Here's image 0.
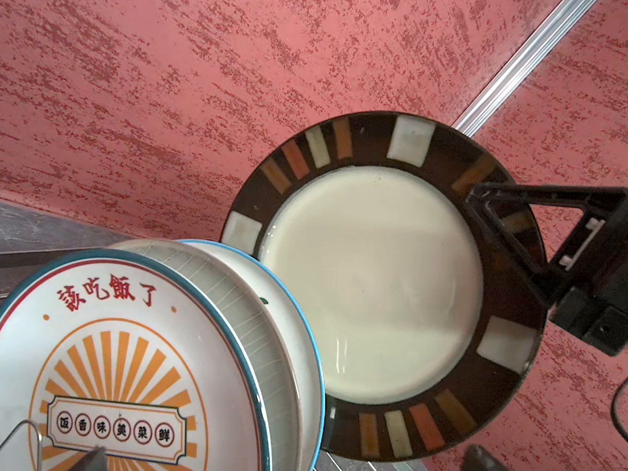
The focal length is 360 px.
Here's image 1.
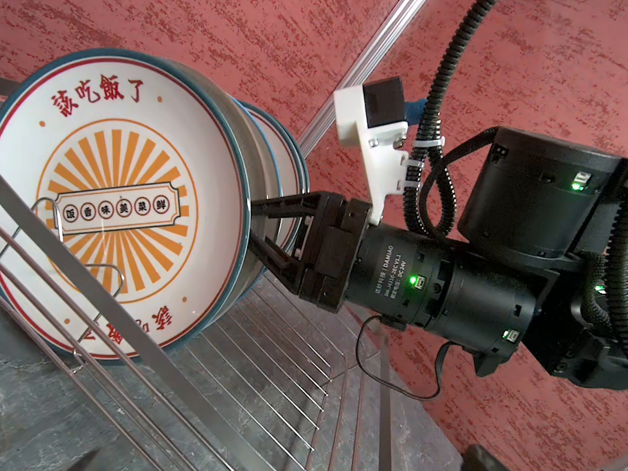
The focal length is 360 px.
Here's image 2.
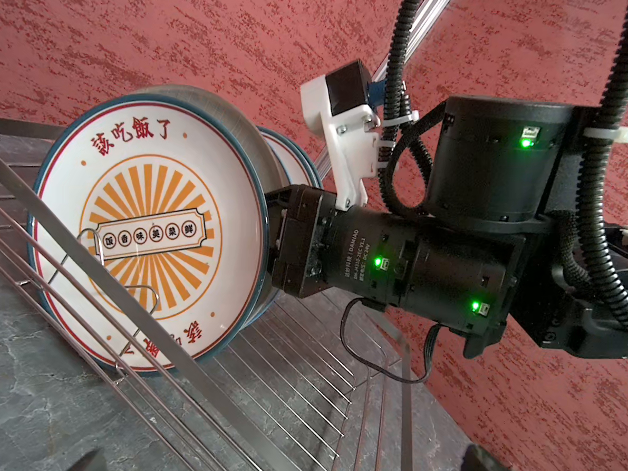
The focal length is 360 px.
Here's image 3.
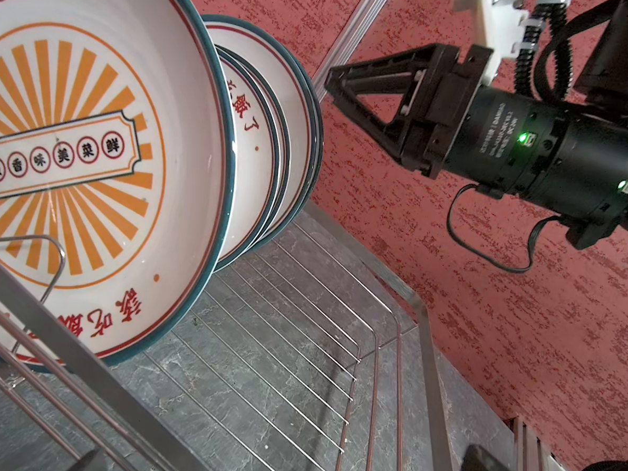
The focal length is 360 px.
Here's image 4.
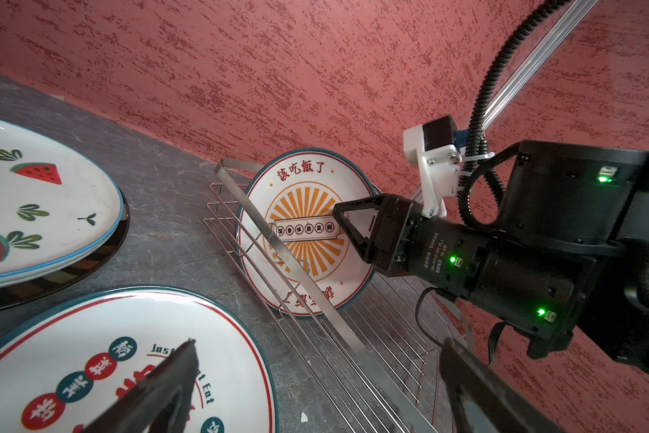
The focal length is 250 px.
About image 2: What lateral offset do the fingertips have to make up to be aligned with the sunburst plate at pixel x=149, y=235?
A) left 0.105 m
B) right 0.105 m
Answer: A
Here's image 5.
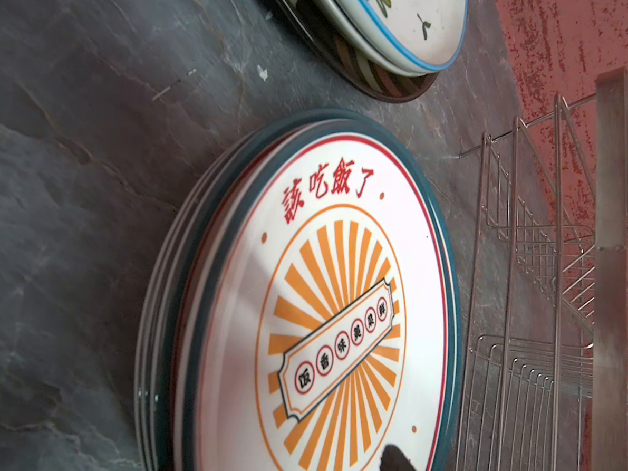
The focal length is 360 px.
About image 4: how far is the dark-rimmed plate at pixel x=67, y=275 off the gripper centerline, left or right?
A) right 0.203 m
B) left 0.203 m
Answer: B
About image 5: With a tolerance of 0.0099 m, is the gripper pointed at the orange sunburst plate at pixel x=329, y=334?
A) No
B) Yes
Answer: A
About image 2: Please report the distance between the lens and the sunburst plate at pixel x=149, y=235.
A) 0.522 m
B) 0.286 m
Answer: B
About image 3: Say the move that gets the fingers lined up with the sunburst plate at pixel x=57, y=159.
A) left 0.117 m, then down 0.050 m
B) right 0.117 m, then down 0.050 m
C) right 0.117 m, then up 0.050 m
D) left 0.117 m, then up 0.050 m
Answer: D
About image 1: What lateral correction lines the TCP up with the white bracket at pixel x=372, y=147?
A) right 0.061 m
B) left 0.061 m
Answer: A
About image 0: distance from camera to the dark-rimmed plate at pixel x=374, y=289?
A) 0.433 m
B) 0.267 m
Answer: B
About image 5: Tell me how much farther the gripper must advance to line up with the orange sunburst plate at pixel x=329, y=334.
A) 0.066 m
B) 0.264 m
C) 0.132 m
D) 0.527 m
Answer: A
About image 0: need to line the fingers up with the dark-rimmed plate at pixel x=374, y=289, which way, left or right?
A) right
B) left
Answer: A
